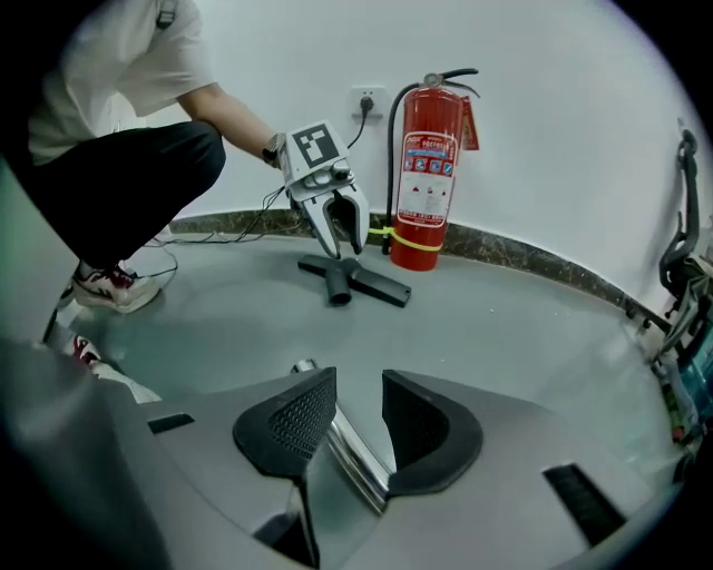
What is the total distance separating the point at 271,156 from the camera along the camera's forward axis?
0.762ft

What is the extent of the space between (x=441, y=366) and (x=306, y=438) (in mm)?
204

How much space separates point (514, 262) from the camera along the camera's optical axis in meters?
0.453

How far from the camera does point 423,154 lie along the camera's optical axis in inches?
10.73

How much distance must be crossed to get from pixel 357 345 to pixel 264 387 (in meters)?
0.177

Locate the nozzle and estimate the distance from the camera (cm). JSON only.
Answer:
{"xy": [354, 281], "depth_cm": 32.5}

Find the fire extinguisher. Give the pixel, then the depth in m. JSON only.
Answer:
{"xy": [430, 167], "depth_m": 0.282}

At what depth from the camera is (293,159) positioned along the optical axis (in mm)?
183

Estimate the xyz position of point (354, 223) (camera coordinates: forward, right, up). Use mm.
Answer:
(272, -5, 107)

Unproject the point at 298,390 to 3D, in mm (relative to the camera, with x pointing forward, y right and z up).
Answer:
(72, -29, -51)

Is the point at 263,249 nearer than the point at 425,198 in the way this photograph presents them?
No

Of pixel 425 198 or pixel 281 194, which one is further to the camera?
pixel 281 194

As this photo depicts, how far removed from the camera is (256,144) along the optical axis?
21.5 cm

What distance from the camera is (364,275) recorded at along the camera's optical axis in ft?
1.078

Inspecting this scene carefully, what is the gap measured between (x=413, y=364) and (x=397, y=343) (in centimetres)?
4.0

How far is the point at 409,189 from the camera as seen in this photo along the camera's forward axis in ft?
1.073

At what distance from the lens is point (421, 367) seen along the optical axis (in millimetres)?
209

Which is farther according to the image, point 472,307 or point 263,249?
point 263,249

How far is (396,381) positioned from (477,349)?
225 millimetres
